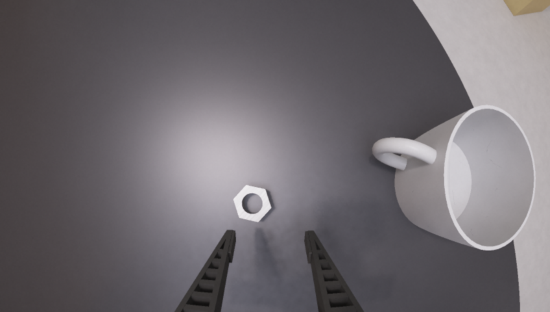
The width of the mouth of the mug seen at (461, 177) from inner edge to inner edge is 9 centimeters.
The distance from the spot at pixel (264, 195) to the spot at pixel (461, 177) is 18 centimeters.
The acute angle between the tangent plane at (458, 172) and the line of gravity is 90 degrees.
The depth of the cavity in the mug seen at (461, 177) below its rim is 8 centimeters.
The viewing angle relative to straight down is 7 degrees.
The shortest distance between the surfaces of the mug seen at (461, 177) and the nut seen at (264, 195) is 8 centimeters.
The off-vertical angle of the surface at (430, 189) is 1 degree.
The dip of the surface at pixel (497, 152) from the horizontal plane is 88 degrees.
